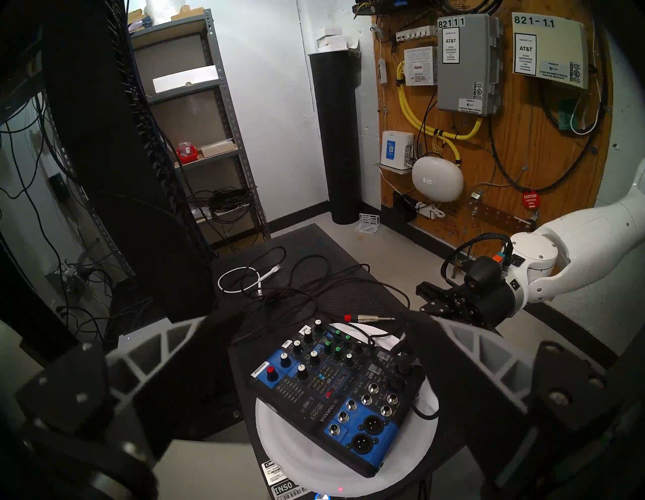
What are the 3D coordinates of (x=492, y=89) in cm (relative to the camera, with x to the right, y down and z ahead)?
(61.6, -57.2, 75.0)

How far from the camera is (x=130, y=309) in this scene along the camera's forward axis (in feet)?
3.591

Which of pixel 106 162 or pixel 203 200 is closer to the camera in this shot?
pixel 106 162

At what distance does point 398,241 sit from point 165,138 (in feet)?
4.898

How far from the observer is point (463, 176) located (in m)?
1.110

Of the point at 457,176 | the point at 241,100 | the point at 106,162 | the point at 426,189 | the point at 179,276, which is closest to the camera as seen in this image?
the point at 106,162

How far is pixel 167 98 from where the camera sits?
3.867ft

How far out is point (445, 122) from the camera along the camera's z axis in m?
1.070

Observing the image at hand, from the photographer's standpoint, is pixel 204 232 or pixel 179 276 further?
pixel 204 232

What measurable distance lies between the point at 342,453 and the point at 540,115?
114.2 centimetres

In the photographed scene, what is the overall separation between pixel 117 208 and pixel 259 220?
1269 millimetres

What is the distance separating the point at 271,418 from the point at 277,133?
1.753 meters

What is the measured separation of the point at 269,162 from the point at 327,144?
1.440 ft

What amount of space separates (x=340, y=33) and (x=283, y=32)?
37.3 centimetres

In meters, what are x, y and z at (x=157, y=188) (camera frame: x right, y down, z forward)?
(-0.318, -0.116, 0.444)

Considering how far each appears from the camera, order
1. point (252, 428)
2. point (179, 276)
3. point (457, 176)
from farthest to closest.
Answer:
point (457, 176)
point (179, 276)
point (252, 428)

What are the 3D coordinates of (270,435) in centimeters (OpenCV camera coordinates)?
(-6.6, 24.3, 29.0)

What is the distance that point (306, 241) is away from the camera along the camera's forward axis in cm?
68.2

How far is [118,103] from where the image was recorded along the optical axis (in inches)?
13.43

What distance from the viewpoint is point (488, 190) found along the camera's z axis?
3.385ft

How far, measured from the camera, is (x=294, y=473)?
0.253 meters

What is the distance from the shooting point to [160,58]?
1.153 metres

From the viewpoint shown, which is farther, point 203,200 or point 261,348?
point 203,200
